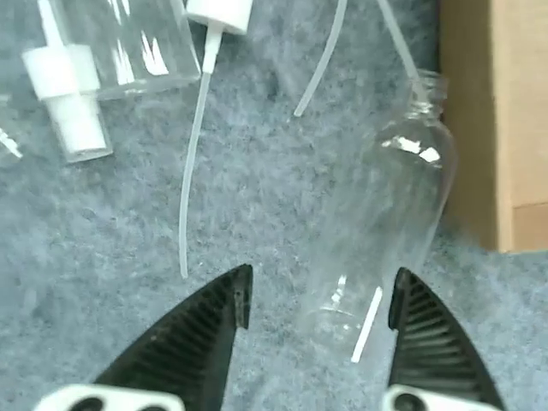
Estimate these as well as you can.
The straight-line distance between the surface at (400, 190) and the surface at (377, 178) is 1.3cm.
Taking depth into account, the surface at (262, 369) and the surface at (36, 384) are 11.2cm apart.
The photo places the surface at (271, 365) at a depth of 19.6cm.
